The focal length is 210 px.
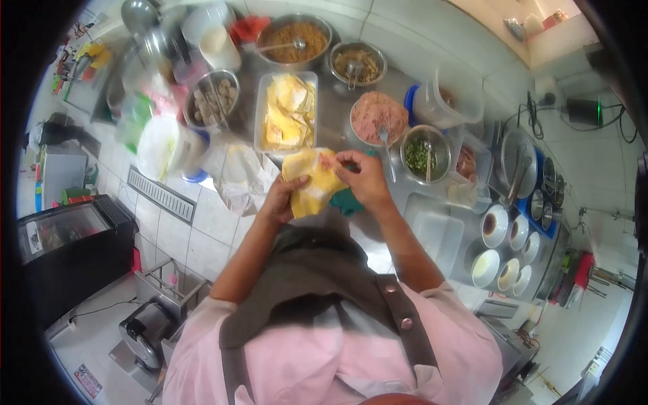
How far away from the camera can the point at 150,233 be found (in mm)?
1487

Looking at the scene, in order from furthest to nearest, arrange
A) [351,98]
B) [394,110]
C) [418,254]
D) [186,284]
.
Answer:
[186,284] > [351,98] > [394,110] > [418,254]

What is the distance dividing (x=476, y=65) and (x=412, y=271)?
2.066 ft

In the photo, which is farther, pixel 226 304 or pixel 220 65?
pixel 220 65

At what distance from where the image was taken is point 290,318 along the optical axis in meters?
0.206

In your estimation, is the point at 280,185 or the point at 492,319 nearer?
the point at 280,185

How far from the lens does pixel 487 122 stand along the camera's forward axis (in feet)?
1.816

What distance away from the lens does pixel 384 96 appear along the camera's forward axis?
50.5cm

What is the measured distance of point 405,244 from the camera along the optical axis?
1.221 ft

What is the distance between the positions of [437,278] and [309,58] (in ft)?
2.095

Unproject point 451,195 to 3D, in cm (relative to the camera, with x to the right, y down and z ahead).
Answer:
(39.1, -3.3, 62.4)

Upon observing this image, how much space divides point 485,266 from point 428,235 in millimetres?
326

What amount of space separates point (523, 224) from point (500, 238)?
0.217 m

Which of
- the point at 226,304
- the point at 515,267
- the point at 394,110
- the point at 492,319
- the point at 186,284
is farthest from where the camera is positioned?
the point at 492,319

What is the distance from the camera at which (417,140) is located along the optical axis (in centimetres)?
60.1

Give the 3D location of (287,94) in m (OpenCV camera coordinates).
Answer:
(-0.138, -0.315, 0.523)

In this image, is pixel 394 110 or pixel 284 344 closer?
pixel 284 344

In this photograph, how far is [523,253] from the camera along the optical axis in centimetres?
64.5

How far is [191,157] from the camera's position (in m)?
0.454

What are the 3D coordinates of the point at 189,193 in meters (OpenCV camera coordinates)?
(-1.262, -0.099, 1.471)

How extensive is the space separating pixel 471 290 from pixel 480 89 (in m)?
1.889

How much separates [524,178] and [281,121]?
0.778 meters

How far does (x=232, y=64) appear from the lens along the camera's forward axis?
45.8cm
